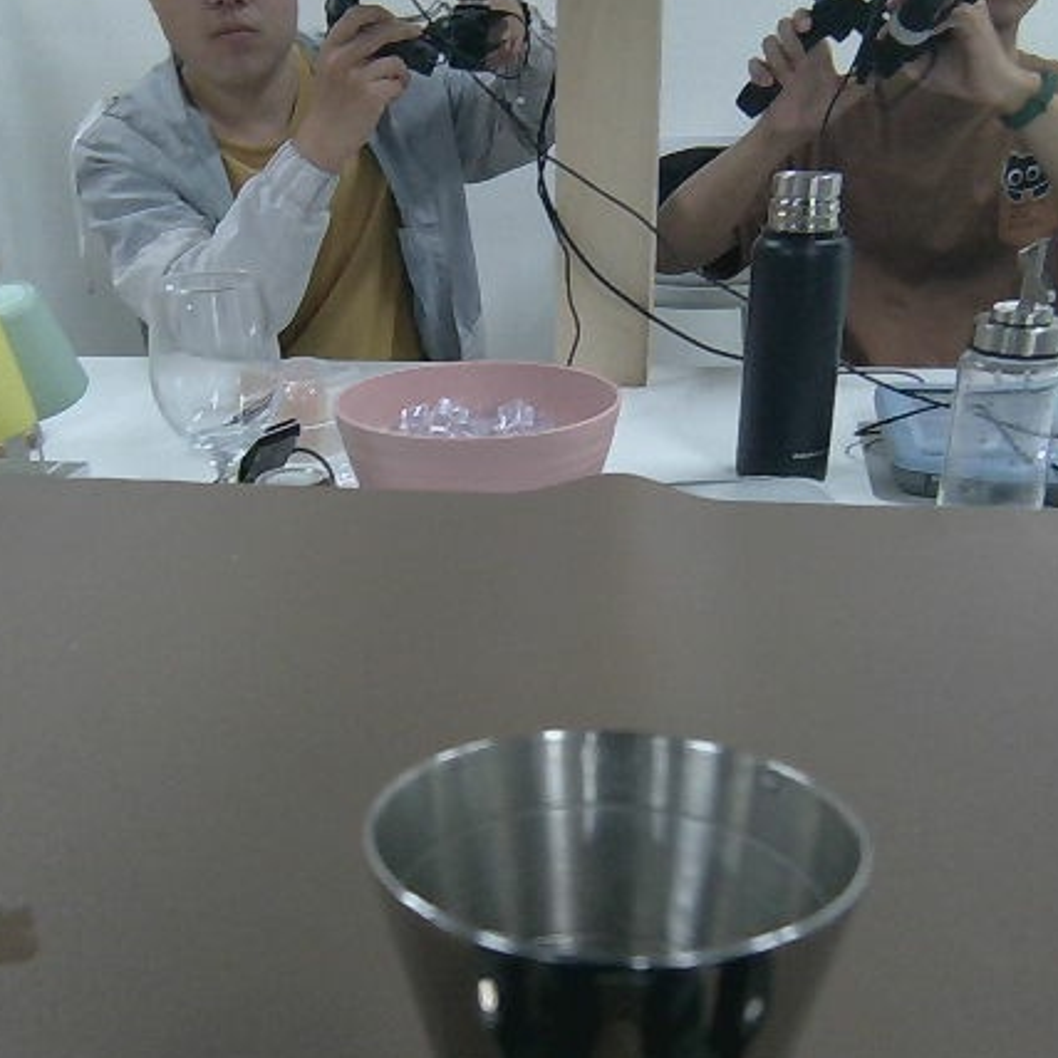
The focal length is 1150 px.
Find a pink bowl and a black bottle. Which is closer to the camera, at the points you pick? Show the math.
Pink bowl: at (529, 467), depth ≈ 69.7 cm
Black bottle: at (804, 251), depth ≈ 81.4 cm
Comparison: 69.7 < 81.4
Closer to the camera: pink bowl
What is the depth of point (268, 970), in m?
0.28
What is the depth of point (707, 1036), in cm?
15.6
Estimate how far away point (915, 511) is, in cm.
55.1
